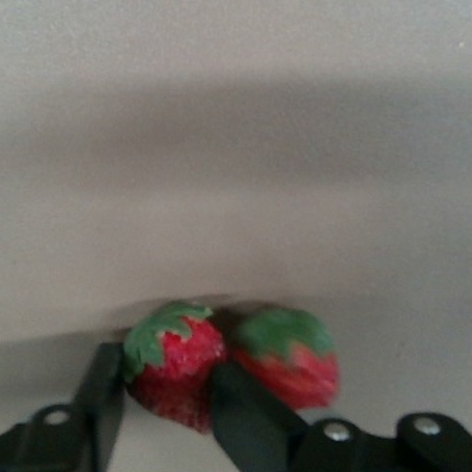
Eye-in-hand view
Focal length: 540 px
**Do you know how wide the strawberry at x=172, y=349 is (cm)?**
2.5 centimeters

**Tell me the distance from the camera to the strawberry at x=172, y=349.
[A] 14.5 centimeters
[B] 7.4 centimeters
[C] 56.2 centimeters
[D] 28.5 centimeters**
A

